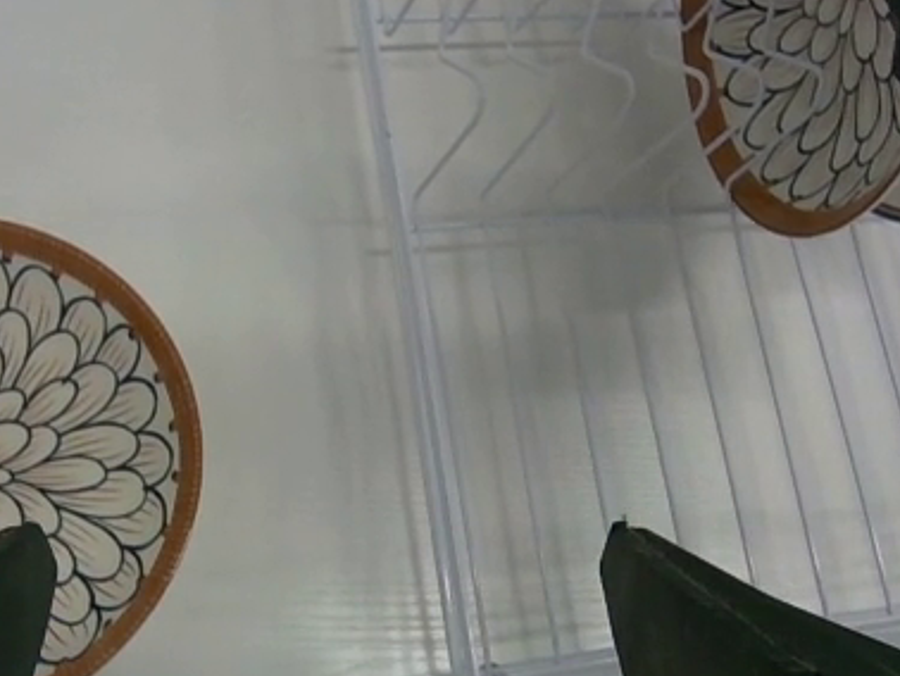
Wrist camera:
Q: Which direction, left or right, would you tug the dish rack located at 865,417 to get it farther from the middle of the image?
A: right
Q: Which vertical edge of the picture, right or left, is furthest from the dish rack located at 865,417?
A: left
